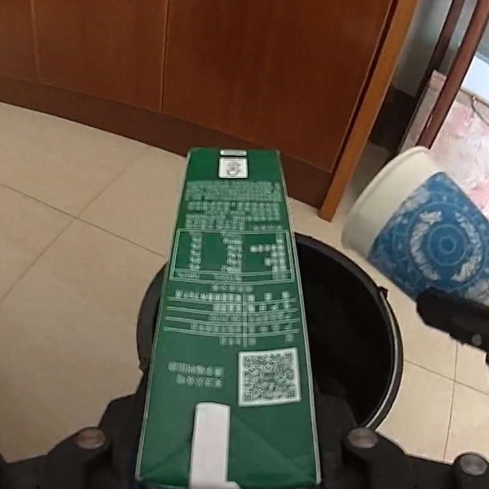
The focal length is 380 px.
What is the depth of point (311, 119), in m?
0.642
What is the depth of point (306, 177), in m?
0.745
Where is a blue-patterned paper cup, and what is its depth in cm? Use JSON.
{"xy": [416, 226], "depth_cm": 15.3}
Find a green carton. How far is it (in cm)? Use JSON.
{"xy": [229, 442], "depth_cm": 7.2}
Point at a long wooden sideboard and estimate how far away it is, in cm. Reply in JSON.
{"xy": [178, 0], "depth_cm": 55.5}
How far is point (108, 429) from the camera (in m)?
0.080
